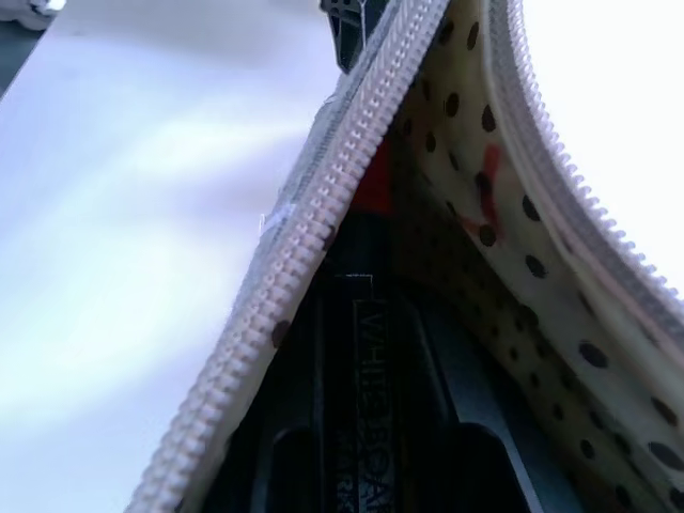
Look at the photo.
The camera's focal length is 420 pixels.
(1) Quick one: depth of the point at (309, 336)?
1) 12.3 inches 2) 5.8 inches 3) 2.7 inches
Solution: 3)
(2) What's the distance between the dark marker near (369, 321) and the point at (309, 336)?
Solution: 0.5 inches
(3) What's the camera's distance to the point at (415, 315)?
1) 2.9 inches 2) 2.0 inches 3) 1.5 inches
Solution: 1)
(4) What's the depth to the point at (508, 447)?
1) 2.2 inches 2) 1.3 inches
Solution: 1)
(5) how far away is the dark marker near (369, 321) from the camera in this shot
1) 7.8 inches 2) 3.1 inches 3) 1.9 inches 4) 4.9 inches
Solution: 2)
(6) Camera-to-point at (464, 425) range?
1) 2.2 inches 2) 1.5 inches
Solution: 1)
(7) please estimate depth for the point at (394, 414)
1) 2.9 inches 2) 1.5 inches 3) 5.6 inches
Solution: 1)
